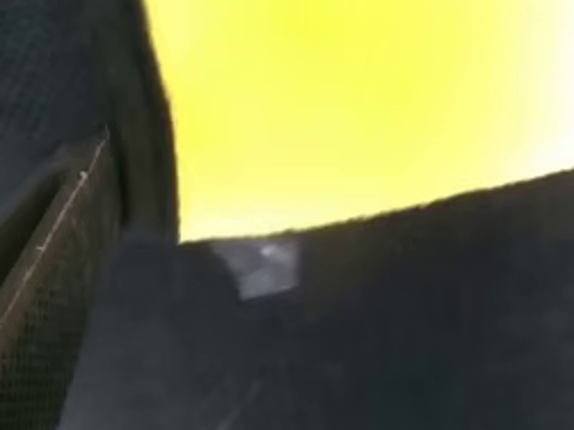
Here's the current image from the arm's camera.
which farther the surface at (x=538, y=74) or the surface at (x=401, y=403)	the surface at (x=401, y=403)
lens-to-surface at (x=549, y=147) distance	14.3 cm
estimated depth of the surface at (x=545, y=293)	15.8 cm
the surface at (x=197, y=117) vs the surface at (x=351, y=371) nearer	the surface at (x=197, y=117)
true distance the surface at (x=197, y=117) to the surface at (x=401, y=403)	7.7 cm
